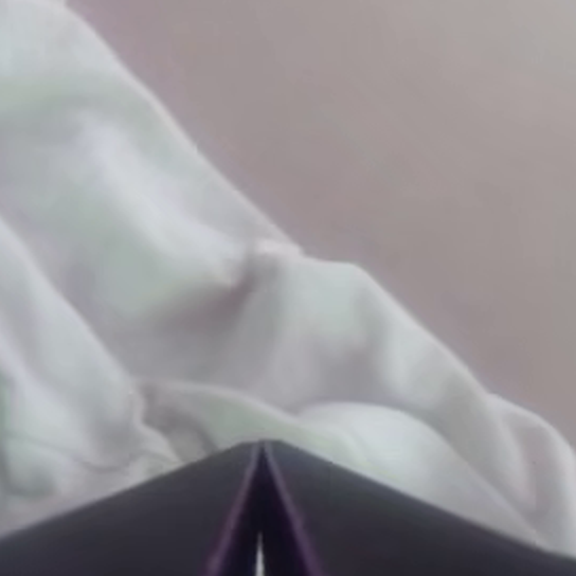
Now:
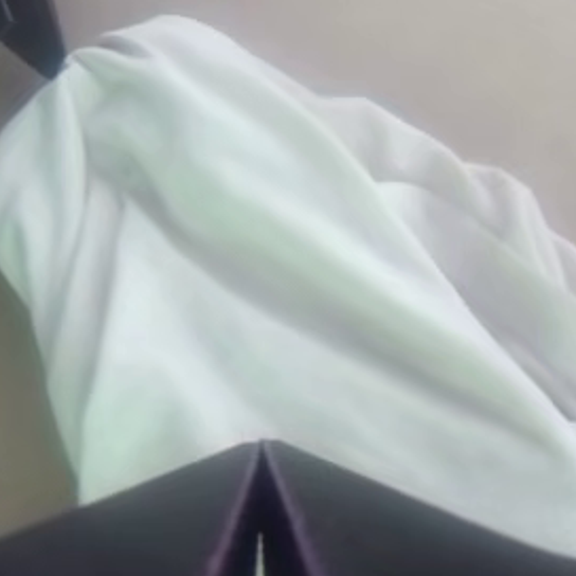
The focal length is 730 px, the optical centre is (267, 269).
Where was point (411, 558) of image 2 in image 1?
on the gripper
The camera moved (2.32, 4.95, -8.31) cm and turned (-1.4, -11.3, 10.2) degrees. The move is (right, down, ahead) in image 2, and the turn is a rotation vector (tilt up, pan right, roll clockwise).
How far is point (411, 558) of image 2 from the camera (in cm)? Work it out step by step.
In image 1: it moves with the camera, so can't triangulate
Depth by eye ≈ 5.7 cm
